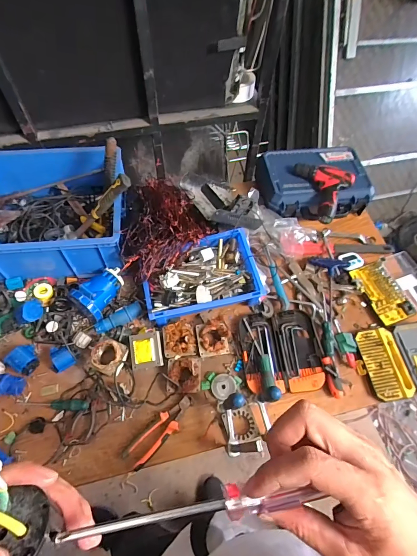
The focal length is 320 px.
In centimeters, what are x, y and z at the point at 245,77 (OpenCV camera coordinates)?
(12.4, -67.7, 107.8)

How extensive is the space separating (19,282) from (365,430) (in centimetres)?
158.5

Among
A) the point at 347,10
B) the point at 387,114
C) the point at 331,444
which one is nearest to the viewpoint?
the point at 331,444

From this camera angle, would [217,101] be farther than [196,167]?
No

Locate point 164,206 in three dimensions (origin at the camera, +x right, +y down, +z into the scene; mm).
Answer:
(-115, -185, 825)

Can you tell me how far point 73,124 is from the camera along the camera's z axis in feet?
3.281

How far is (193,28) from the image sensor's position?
902mm

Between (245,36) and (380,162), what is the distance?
4.347 ft

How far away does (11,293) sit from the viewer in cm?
86.8

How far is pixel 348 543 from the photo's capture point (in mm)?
191

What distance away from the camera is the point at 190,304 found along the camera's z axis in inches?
33.27

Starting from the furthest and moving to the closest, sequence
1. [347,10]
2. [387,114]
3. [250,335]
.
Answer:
[387,114], [347,10], [250,335]

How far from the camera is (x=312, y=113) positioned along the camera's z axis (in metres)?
1.764

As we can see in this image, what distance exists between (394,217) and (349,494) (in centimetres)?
225.0

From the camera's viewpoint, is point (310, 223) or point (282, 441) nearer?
point (282, 441)

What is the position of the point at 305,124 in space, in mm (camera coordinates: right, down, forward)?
(564, -896, 1858)

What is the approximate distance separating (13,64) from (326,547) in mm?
1122

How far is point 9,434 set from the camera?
73.0cm

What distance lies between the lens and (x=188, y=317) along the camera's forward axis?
0.897 m

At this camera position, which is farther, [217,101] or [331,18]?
[331,18]

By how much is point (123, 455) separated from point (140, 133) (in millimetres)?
937

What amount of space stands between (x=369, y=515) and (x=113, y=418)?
0.700 meters

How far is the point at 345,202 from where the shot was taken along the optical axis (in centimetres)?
105.0
